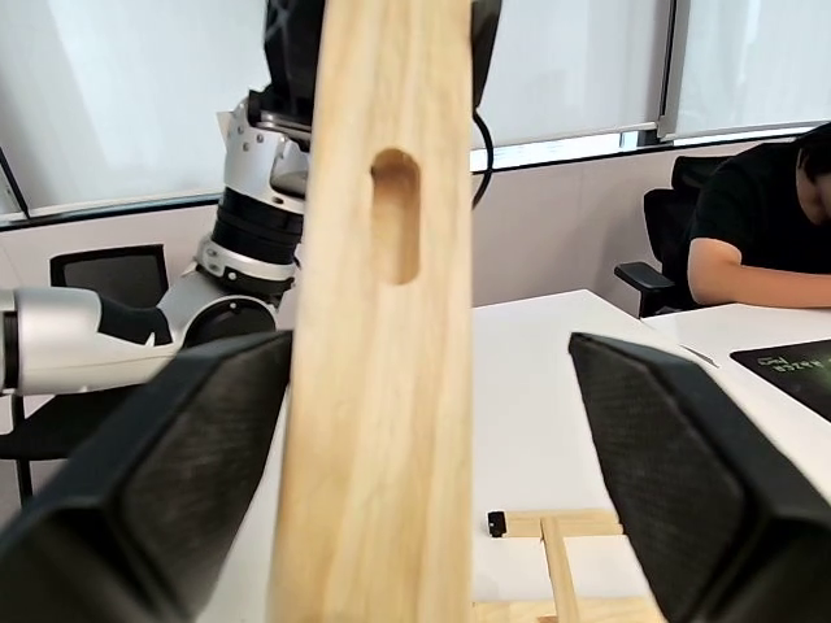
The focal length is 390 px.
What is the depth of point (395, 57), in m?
0.10
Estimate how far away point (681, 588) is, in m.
0.06
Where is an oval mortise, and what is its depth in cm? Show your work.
Position in the image: (396, 174)
Endpoints: (372, 216), (420, 216)
Size in the image = 420 − 372 = 48 px
Physical size ≈ 1.2 cm
Distance from the camera = focal length × physical size ÷ size in the image = 390 × 1.2 ÷ 48 = 9.8 cm
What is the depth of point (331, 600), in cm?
7.4
